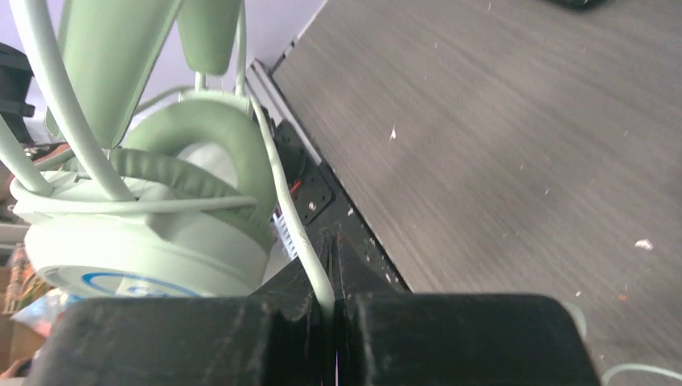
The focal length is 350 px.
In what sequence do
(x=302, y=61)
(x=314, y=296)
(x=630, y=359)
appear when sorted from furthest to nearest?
(x=302, y=61) > (x=630, y=359) > (x=314, y=296)

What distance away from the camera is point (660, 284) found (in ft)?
0.874

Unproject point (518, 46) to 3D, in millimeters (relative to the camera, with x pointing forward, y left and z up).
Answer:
(382, -201, 167)

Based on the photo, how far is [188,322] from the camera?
0.033 metres

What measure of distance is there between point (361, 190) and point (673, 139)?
31.1 centimetres

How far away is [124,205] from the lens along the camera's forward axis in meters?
0.127

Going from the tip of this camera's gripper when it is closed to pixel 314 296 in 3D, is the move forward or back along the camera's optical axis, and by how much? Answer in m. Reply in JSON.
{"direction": "back", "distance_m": 0.069}

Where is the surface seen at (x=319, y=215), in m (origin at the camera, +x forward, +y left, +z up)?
(0.505, 0.025, -0.026)

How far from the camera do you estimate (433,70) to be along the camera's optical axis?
0.445 m

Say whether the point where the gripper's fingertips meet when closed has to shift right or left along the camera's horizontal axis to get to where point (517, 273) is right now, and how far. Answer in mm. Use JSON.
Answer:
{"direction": "right", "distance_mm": 176}

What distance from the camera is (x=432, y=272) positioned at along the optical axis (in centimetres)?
38.4

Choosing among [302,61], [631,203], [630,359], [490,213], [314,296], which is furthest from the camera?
[302,61]

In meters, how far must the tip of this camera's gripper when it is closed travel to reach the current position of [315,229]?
0.357

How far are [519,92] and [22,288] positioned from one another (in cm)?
371.1

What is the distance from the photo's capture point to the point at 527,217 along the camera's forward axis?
33.6 centimetres

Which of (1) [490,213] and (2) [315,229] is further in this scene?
(2) [315,229]

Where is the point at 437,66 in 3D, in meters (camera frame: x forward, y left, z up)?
(0.444, -0.128, 0.168)

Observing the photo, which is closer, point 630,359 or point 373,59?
point 630,359

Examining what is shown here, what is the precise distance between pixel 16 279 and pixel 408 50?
3.681 metres

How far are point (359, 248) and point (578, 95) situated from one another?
288mm

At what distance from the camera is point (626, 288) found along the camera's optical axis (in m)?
0.278

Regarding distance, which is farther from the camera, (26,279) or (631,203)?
(26,279)

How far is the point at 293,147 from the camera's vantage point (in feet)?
1.821

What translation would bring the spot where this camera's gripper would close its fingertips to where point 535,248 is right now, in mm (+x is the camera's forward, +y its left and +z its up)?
(177, -190, -31)

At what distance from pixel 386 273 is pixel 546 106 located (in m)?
0.248

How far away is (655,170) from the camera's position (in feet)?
0.934

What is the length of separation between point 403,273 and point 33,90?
1.430 feet
